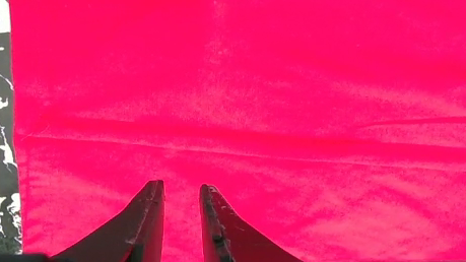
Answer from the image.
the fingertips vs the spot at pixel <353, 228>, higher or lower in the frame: Higher.
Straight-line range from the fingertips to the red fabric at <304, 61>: 123mm.
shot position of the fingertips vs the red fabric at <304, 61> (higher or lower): Lower.
